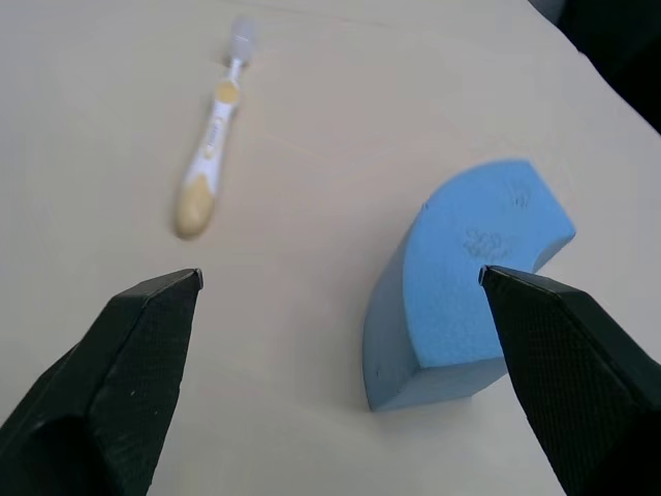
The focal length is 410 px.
1. What's the straight distance from pixel 491,254 over to pixel 310,428 (mm)?
about 92 millimetres
2. What's the straight distance from pixel 433,298 over to pixel 305,403 (mm)?
about 66 millimetres
3. What's the straight distance from pixel 144,453 over to pixel 382,456 (mm)?
about 105 millimetres
4. Need depth of pixel 382,456 from the camera. (Unit: mm)
about 148 millimetres
5. What's nearer the camera in this picture, pixel 144,453 or pixel 310,428?
pixel 144,453
6. Can you tell how far pixel 540,191 is from the camera (mm)?
about 170 millimetres
7. Give the depth of pixel 433,298 relative to the camera. (Unit: mm)
about 134 millimetres
8. For this image, determine the depth of pixel 305,403. (Unit: mm)
about 157 millimetres
